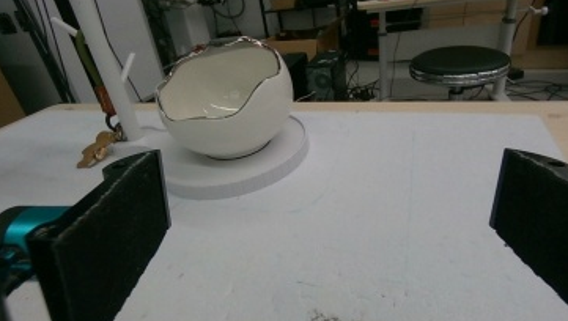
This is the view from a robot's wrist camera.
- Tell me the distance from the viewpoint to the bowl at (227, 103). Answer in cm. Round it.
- 38 cm
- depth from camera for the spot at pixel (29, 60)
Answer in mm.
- 1586 mm
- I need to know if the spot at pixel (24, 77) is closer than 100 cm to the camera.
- no
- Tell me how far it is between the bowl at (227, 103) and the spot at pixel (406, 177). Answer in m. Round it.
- 0.20 m
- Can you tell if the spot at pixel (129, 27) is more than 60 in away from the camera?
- yes
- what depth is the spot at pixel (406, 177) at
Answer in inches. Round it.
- 12 in
